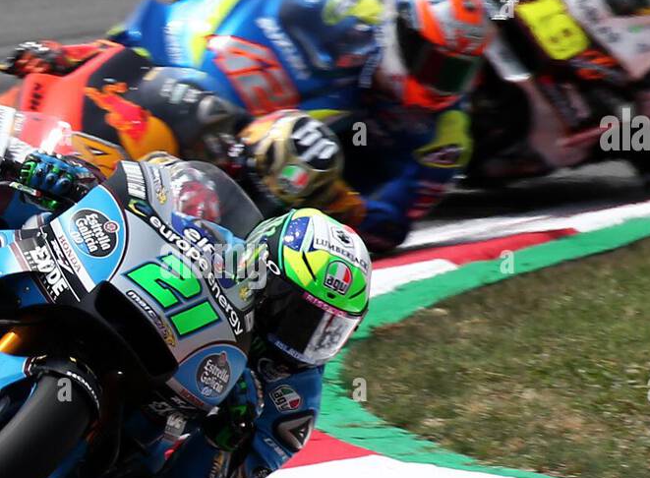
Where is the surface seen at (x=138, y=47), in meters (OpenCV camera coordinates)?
(-0.84, -0.87, 19.34)

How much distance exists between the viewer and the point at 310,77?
1903 centimetres

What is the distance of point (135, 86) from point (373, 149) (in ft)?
13.6

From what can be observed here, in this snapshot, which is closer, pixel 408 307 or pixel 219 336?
pixel 219 336

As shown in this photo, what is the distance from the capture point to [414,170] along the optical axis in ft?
64.1

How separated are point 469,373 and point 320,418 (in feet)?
3.48

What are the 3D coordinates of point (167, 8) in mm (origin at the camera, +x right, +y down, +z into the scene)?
(-714, -1047, 19430)

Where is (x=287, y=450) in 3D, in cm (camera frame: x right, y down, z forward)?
(-10, 57, 1150)

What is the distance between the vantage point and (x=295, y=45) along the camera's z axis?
19.0 m

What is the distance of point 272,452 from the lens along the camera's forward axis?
37.6 feet

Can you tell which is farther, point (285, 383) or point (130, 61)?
point (130, 61)

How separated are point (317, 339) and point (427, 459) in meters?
3.84

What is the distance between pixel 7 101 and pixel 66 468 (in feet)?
21.9

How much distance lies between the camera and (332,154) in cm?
1603

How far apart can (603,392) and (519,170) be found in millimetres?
5878

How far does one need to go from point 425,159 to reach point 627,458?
5240mm

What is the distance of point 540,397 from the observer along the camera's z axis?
1582 cm

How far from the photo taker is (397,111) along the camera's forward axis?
763 inches

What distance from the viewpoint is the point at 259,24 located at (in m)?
18.9

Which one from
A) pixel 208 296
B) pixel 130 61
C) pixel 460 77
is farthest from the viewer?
pixel 460 77

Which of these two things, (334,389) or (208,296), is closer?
(208,296)

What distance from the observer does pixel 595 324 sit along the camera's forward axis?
17594mm

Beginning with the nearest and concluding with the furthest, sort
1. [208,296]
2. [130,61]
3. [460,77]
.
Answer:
[208,296]
[130,61]
[460,77]
